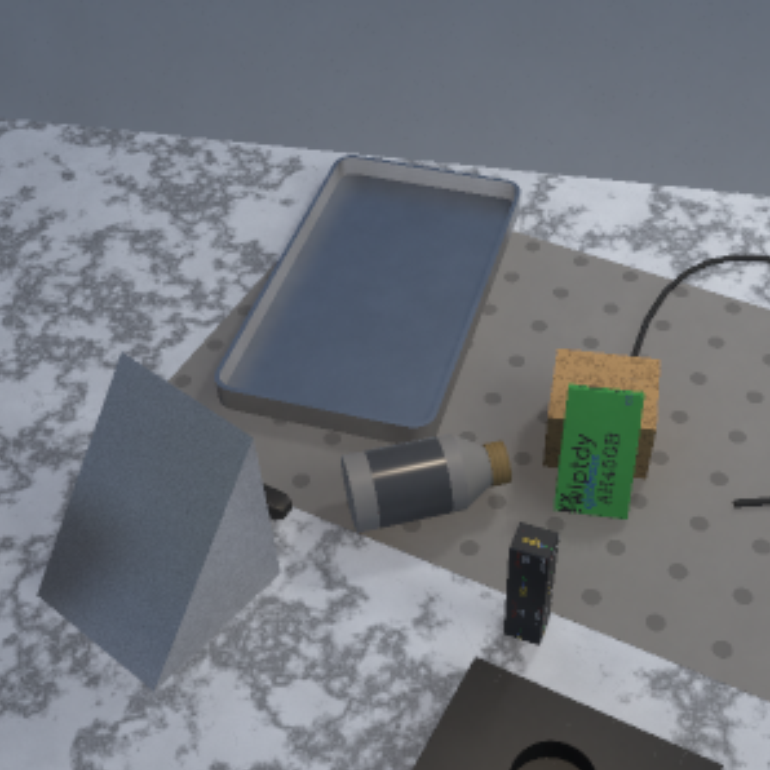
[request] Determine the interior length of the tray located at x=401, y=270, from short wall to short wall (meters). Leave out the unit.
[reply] 0.293
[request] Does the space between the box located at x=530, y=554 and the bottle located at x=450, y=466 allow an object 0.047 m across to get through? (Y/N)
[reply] Y
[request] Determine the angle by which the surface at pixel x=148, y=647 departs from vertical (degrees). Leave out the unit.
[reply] 39
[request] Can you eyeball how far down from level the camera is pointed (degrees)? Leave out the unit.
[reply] 46
